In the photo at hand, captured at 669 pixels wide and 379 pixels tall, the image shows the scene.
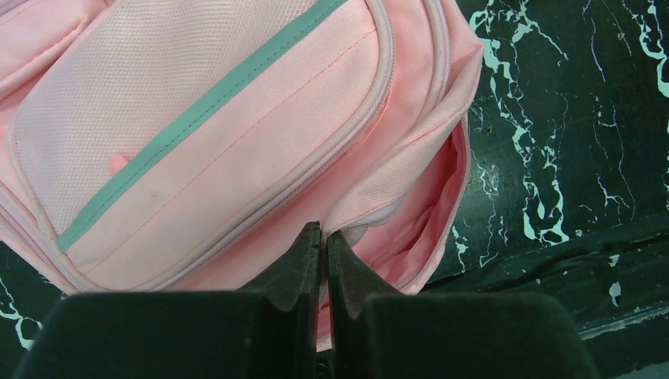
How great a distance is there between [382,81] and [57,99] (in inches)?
6.64

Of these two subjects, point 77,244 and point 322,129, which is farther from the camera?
point 77,244

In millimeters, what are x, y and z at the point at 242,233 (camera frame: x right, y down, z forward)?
(-42, 20, 168)

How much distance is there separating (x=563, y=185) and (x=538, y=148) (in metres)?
0.041

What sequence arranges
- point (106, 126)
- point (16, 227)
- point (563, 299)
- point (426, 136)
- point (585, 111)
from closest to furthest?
point (426, 136)
point (106, 126)
point (16, 227)
point (585, 111)
point (563, 299)

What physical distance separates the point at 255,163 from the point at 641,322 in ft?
1.295

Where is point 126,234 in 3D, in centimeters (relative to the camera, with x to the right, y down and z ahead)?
(-10.7, 2.2, 17.9)

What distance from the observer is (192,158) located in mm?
167

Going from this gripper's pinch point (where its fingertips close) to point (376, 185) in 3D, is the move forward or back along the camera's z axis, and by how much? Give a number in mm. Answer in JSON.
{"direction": "back", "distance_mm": 19}

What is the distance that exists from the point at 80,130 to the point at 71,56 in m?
0.038

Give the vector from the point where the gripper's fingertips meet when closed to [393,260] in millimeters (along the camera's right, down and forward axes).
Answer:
(47, 29, 86)

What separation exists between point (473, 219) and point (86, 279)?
0.291m

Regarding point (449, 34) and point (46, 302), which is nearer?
point (449, 34)

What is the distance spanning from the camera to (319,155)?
0.498 ft

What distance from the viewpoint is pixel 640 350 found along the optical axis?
1.065 feet

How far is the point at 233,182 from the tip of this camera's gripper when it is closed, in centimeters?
5.1

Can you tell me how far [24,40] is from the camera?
0.624 feet

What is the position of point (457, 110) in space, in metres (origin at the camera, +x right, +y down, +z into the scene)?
(0.052, -0.034, 0.138)

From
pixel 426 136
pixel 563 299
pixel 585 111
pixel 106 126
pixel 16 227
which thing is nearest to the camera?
pixel 426 136

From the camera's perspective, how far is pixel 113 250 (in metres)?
0.182

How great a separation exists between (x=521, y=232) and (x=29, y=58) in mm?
380

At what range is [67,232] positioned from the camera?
0.603 feet

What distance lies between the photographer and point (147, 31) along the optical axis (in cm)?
16.4

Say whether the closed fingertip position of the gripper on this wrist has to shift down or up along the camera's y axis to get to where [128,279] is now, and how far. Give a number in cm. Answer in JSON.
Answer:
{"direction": "down", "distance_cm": 3.0}

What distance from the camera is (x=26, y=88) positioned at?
0.647ft

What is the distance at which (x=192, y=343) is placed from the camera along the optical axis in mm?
31

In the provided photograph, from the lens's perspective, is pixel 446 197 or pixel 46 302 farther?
pixel 46 302
